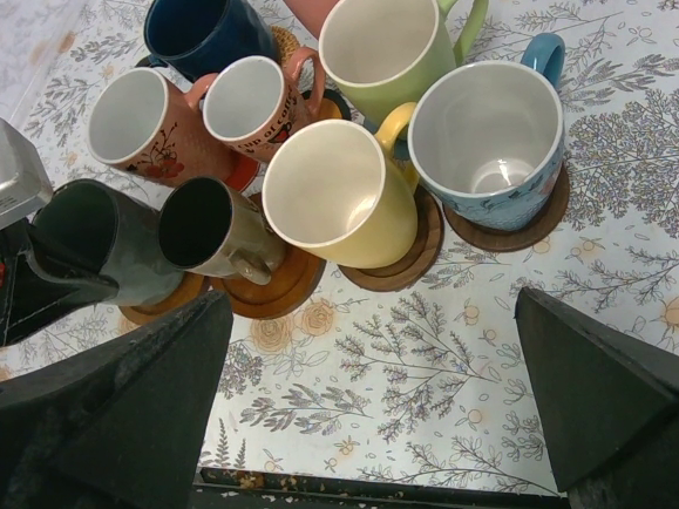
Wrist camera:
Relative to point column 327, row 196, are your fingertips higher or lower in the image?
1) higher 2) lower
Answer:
2
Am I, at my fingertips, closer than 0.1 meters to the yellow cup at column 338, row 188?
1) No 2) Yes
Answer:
1
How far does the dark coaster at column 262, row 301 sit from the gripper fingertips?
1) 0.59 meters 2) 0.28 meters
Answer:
2
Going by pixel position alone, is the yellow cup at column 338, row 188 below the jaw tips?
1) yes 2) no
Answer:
2
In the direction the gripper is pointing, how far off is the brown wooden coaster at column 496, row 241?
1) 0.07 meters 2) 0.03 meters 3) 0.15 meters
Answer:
3
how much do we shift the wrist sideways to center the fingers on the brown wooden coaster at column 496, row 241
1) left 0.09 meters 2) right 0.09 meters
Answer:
2
